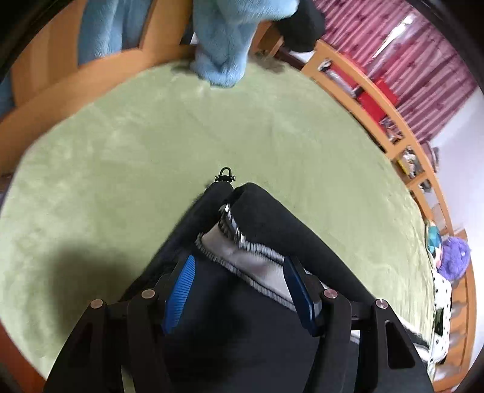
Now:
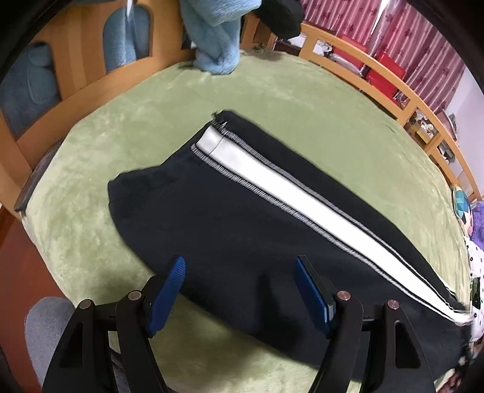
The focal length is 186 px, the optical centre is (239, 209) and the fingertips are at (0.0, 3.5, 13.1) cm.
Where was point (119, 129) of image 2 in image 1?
[85, 175]
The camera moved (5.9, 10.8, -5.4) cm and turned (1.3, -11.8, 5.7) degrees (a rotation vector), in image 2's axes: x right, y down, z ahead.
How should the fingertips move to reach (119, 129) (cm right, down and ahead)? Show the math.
Match in image 1: (85, 175)
Lens distortion: too large to triangulate
Depth: about 22.9 cm
Right of the camera: about -19.1 cm
Down from the camera: about -12.7 cm
Offset = (right, down, depth) - fingertips = (-19.1, -12.7, 22.9) - (0.0, 3.5, 13.1) = (-19.1, -16.2, 9.8) cm
Between the fingers? no
